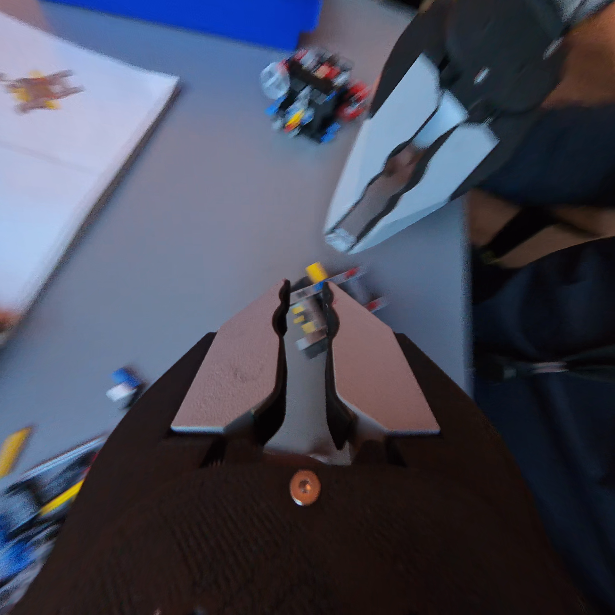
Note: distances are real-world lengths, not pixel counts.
A straight line from pixel [569, 404] to pixel [93, 174] would be 41.9 cm long.
A string stretched from pixel [511, 191] to pixel [590, 535] would measure 33.8 cm.
Comparing pixel [418, 167] with pixel [590, 535], the nearer to the camera is pixel [418, 167].
